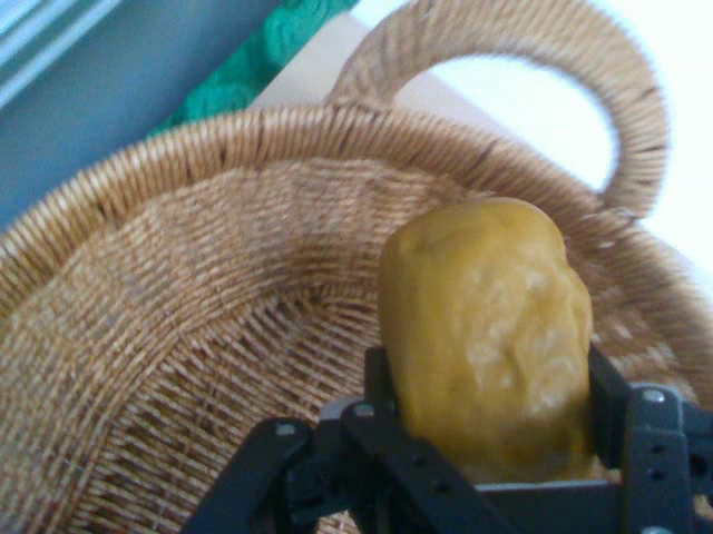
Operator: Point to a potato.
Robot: (487, 333)
